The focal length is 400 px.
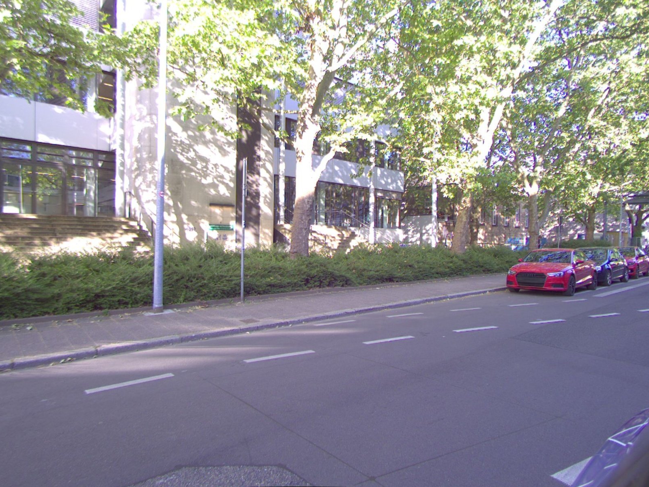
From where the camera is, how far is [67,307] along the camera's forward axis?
7.05m

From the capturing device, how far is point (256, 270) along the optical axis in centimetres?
1004

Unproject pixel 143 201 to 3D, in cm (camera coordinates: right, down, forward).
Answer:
(-746, -168, 1607)

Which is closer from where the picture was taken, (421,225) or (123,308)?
(123,308)

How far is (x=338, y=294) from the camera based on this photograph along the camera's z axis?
35.7 ft

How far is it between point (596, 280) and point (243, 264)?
12.2 m

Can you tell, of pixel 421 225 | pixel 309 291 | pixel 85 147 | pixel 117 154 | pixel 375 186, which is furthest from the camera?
pixel 421 225

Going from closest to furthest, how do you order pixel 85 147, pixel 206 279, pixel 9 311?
pixel 9 311 < pixel 206 279 < pixel 85 147

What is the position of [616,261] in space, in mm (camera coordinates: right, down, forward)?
(11419, 659, 16622)

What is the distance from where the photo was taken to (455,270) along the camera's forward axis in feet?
53.0

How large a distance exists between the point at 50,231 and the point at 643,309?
16.8 metres

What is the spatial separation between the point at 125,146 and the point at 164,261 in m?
10.3

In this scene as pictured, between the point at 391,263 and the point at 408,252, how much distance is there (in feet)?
7.78

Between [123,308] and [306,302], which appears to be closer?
[123,308]

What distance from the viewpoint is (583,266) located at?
1329 centimetres

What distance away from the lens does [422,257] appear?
15.4 meters

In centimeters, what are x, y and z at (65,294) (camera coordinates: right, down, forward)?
(-465, 87, 694)

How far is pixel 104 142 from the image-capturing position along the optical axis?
736 inches

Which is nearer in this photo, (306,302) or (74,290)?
(74,290)

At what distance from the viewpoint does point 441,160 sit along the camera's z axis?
57.7 ft

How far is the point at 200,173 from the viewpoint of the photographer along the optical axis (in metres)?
17.0

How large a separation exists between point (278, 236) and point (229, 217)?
3557mm

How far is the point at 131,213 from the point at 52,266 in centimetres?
932
